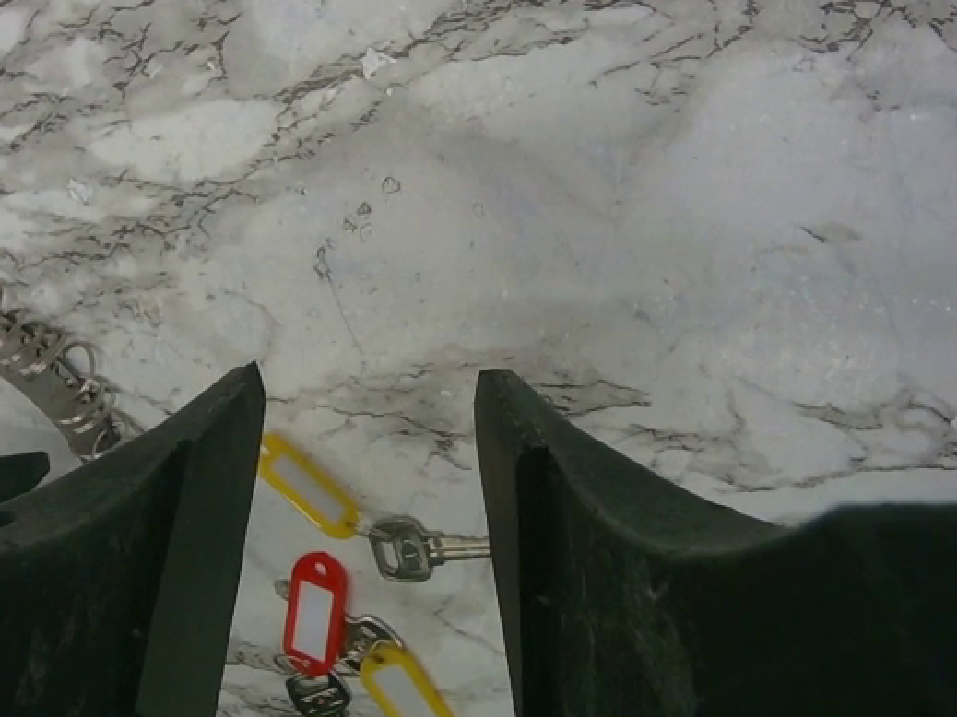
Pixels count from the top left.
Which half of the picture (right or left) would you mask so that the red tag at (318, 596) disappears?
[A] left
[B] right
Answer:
A
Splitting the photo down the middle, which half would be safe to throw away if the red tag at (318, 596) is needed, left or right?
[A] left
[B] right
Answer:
B
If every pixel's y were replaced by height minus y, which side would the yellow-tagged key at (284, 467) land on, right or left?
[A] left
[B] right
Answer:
A
